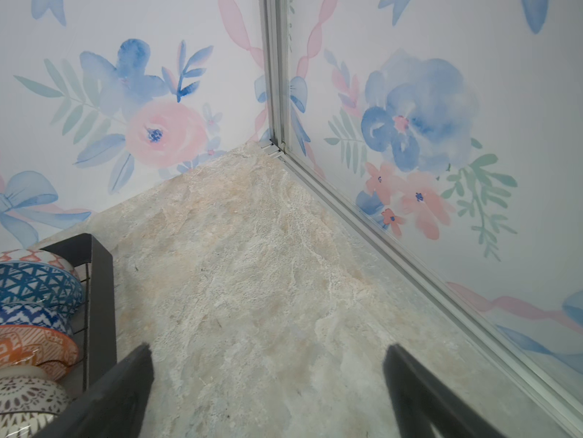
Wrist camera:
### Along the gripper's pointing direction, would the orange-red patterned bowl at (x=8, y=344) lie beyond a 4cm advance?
Yes.

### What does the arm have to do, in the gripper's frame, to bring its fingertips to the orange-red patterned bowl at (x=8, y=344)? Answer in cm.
Left by 25.5cm; down by 12.5cm; forward by 10.6cm.

